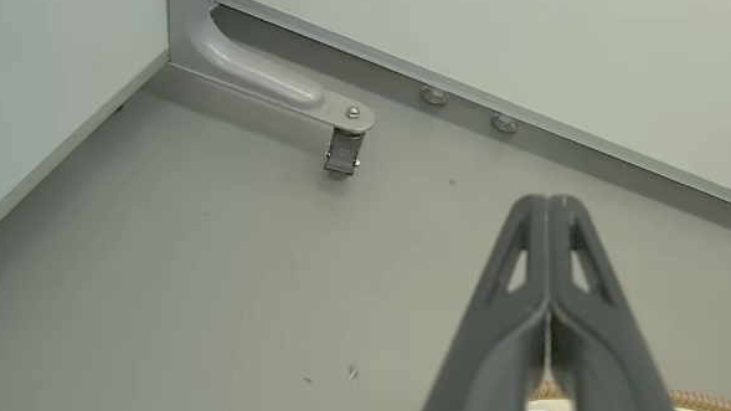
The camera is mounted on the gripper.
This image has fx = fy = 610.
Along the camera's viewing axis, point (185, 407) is 55 cm out.
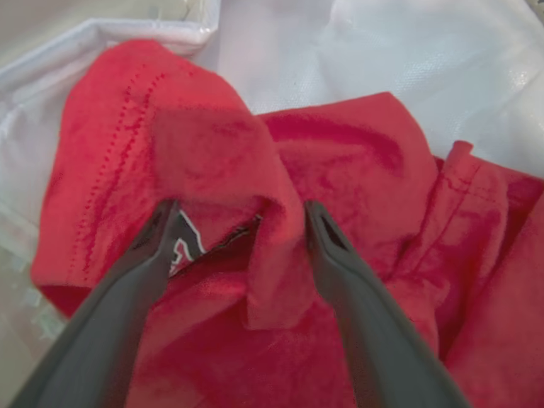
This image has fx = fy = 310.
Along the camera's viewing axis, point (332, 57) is 18 cm out.
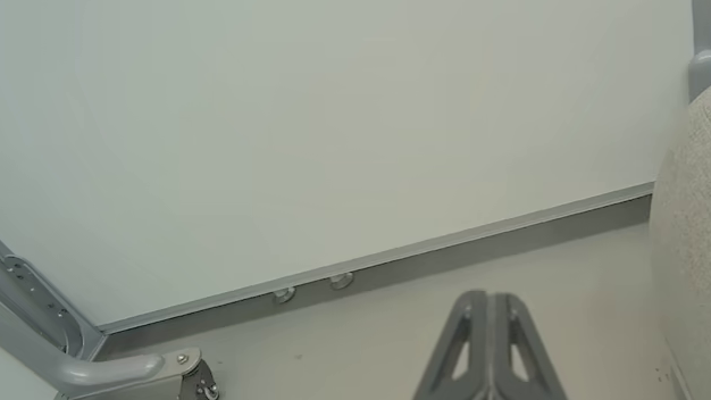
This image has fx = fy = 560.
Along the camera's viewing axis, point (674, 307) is 38 cm out.
